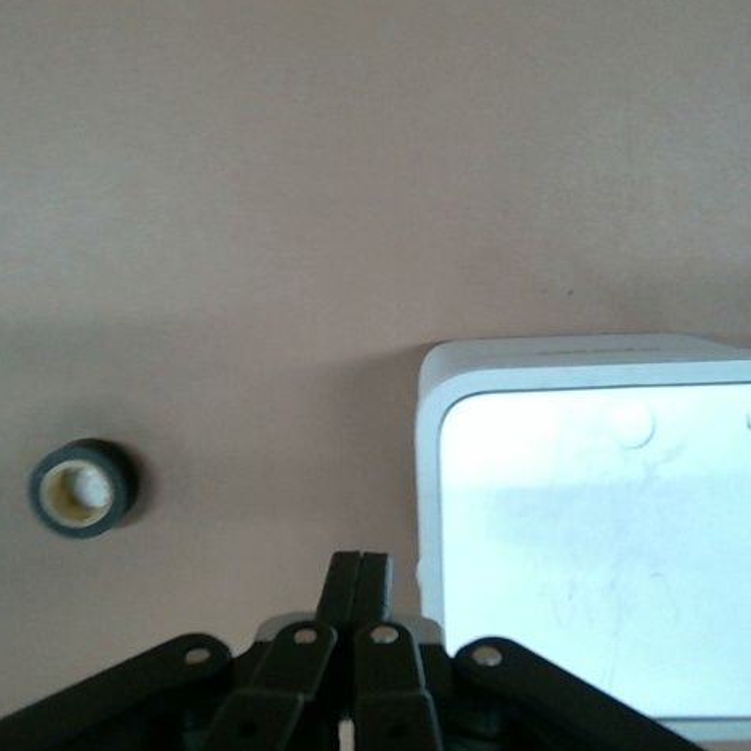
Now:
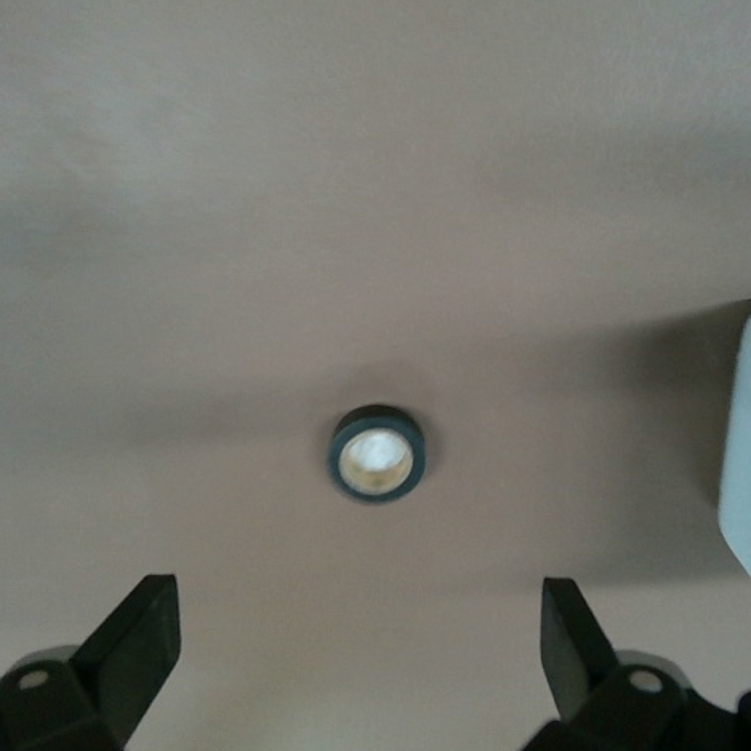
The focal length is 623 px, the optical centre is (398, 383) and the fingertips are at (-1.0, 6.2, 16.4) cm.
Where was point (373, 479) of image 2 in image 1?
[75, 512]
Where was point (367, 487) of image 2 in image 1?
[68, 520]
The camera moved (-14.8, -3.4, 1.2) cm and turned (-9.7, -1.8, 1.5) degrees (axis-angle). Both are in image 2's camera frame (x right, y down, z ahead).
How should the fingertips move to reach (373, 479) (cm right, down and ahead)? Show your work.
In image 1: (75, 512)
Lens distortion: small
With the camera's turn undone = (75, 512) rotated by (9.7, 1.8, -1.5) degrees = (108, 411)
Disparity in x = 108 - 373 = -265 px
Pixels from centre = 108 - 398 = -290 px
Depth = (focal length * move right - pixels from centre * move ahead) / disparity = (623 * (-14.8) - (-290) * 1.2) / (-265) = (-9220.4 - (-348)) / (-265) = -8872.4 / (-265) = 33.5 cm
Right of the camera = (x - centre x) * depth / focal length = (373 - 398) * 33.5 / 623 = -1.3 cm
Down from the camera = (y - centre y) * depth / focal length = (479 - 383) * 33.5 / 623 = 5.2 cm
From the fingertips = (right, down, depth) - fingertips = (-1.3, 5.2, 33.5) - (-1.0, 6.2, 16.4) = (-0.3, -1.0, 17.1) cm
If I closed now, would that point be between the fingertips? no
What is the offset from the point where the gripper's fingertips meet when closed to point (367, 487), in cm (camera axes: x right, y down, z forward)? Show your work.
In image 1: (68, 520)
Lens distortion: small
With the camera's turn undone = (68, 520) rotated by (9.7, 1.8, -1.5) degrees = (102, 419)
Disparity in x = 102 - 367 = -265 px
Pixels from centre = 102 - 398 = -296 px
Depth = (focal length * move right - pixels from centre * move ahead) / disparity = (623 * (-14.8) - (-296) * 1.2) / (-265) = (-9220.4 - (-355.2)) / (-265) = -8865.2 / (-265) = 33.5 cm
Right of the camera = (x - centre x) * depth / focal length = (367 - 398) * 33.5 / 623 = -1.7 cm
Down from the camera = (y - centre y) * depth / focal length = (487 - 383) * 33.5 / 623 = 5.6 cm
From the fingertips = (right, down, depth) - fingertips = (-1.7, 5.6, 33.5) - (-1.0, 6.2, 16.4) = (-0.7, -0.6, 17.1) cm
If I closed now, would that point be between the fingertips? no
